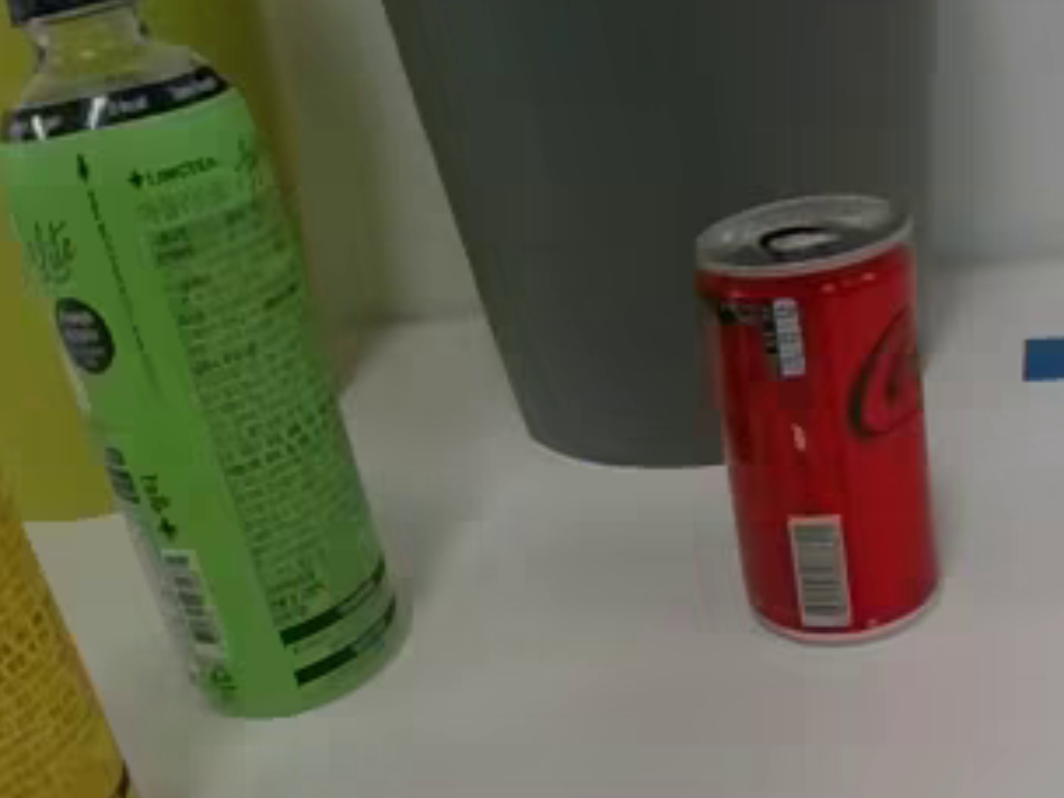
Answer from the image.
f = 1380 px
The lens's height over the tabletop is 20.6 cm.
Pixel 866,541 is 3.1 cm above the tabletop.
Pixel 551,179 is 10.2 cm above the tabletop.
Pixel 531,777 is 0.0 cm above the tabletop.
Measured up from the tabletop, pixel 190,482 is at 7.5 cm.
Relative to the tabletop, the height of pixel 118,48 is 17.5 cm.
